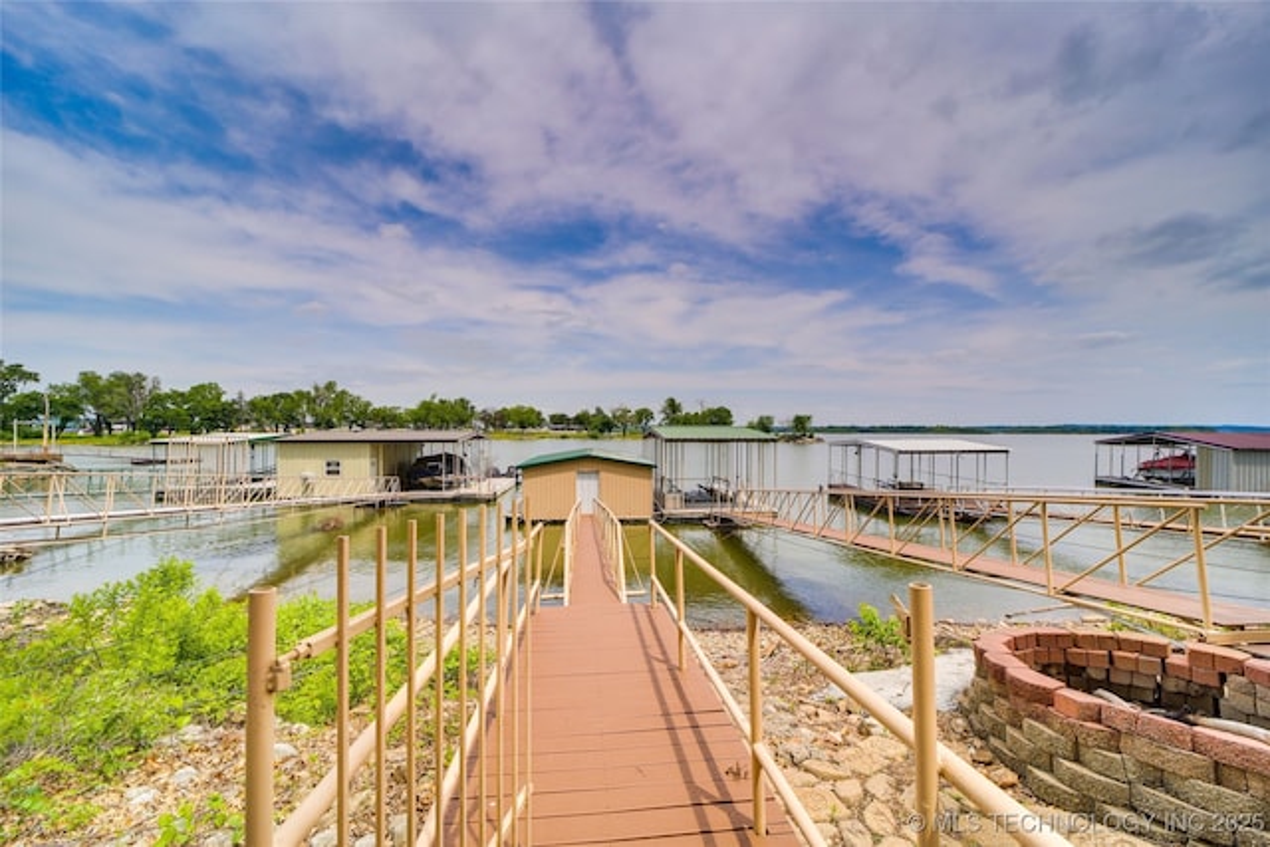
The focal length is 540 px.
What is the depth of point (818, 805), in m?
4.053
